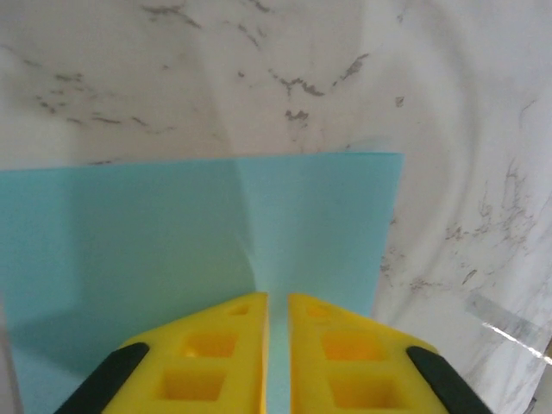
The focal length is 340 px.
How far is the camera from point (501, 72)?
13.3cm

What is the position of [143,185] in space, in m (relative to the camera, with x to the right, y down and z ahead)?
(-0.025, -0.004, 0.063)

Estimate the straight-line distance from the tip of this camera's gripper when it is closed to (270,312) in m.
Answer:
0.002

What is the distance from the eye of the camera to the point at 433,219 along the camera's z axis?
0.450ft

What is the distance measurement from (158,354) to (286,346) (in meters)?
0.05

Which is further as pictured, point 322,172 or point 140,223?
point 322,172

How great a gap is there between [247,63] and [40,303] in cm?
5.9

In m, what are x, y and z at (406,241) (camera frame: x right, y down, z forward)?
(0.051, 0.014, 0.129)

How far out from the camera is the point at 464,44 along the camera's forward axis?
0.11 m

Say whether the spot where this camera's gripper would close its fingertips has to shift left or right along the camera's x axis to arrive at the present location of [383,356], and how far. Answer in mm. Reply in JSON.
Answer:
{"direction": "right", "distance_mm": 19}

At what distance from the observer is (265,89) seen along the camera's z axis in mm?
72

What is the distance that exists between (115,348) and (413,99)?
105mm

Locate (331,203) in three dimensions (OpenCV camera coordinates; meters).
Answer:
(0.016, -0.001, 0.095)

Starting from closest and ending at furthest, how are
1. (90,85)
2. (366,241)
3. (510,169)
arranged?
(90,85)
(366,241)
(510,169)

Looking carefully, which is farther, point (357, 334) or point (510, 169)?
point (510, 169)

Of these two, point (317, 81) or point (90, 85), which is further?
point (317, 81)

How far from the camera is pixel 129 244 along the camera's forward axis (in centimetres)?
6.5

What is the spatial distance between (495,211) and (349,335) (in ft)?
0.49

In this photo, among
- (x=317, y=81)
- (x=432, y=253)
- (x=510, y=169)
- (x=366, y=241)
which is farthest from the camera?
(x=510, y=169)

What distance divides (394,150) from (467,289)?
0.12m

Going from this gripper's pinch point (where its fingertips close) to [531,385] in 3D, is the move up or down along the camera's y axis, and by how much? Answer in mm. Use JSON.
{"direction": "down", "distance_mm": 219}

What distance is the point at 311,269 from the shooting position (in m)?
0.10

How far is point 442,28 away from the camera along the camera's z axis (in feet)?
0.33

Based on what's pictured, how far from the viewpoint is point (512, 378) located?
363mm

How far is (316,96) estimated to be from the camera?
0.08 metres

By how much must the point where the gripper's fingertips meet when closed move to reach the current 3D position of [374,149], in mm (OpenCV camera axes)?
(29, -46, 5)

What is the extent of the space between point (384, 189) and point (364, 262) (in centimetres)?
2.6
